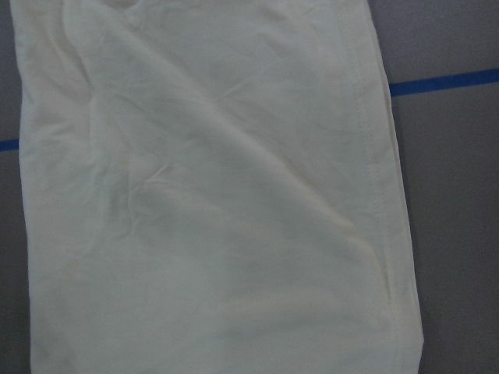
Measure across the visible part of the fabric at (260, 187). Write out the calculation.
True size ≈ 31.0 cm
Endpoints: (23, 187), (401, 187)
Size in pixels = 401 - 23 = 378 px
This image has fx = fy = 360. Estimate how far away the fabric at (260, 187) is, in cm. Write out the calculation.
Distance = focal length × true size / size in pixels = 360 × 31.0 / 378 = 29.5 cm
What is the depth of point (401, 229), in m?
0.260
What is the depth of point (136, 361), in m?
0.288
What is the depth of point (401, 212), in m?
0.261
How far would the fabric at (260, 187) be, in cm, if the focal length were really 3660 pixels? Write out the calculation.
Distance = focal length × true size / size in pixels = 3660 × 31.0 / 378 = 300.2 cm
